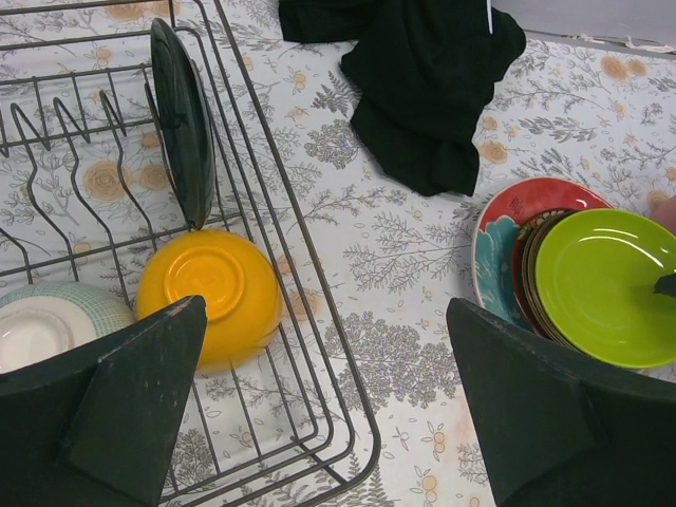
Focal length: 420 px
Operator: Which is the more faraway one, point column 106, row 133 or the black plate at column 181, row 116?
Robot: Point column 106, row 133 is more distant.
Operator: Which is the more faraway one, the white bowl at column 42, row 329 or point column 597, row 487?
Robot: The white bowl at column 42, row 329 is more distant.
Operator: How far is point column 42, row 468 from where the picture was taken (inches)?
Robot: About 2.7 in from the camera.
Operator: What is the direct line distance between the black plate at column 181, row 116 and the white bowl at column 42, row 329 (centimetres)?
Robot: I'd say 15.6 cm.
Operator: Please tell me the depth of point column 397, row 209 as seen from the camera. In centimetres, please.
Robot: It's 41.5 cm away.
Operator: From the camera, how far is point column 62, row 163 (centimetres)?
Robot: Roughly 36.1 cm.
